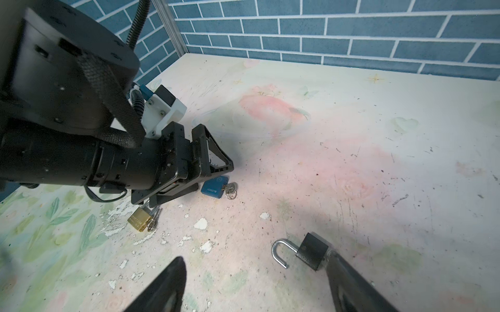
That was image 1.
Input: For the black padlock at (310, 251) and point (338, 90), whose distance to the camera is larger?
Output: point (338, 90)
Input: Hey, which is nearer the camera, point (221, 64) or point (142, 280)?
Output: point (142, 280)
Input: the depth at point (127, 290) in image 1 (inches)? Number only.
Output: 9.6
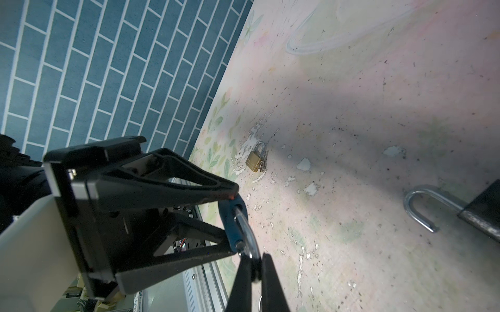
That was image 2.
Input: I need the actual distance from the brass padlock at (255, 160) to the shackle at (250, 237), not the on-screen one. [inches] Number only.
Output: 9.1
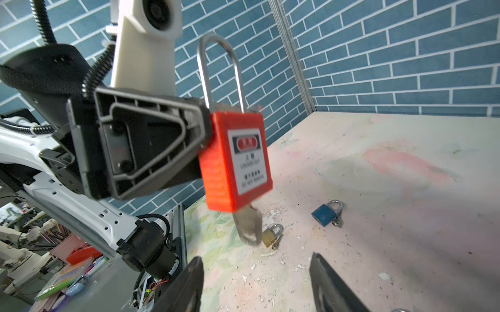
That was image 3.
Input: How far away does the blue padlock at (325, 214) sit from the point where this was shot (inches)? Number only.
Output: 14.1
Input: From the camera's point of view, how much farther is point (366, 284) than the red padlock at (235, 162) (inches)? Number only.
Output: 6.5
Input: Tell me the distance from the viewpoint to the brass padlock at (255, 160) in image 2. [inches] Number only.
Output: 12.7
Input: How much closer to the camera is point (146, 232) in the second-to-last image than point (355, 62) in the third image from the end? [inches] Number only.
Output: 12.2
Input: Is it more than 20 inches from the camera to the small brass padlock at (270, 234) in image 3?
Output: No.
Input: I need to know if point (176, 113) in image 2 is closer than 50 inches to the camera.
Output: Yes.
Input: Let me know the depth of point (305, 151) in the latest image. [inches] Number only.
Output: 23.7
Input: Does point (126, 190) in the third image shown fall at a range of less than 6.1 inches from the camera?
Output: Yes.
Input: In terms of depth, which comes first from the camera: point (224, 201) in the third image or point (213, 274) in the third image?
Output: point (224, 201) in the third image
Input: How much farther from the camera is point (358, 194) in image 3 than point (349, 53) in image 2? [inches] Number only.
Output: 5.4
